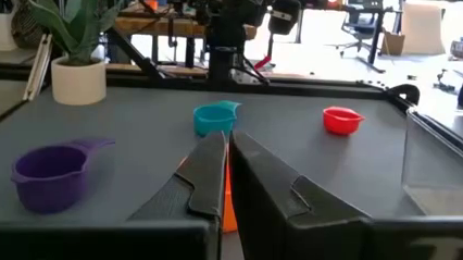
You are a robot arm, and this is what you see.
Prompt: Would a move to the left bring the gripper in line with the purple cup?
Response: Yep

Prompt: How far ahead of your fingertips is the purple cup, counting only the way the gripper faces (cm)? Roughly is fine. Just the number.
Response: 19

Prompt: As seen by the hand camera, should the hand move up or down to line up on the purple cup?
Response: down

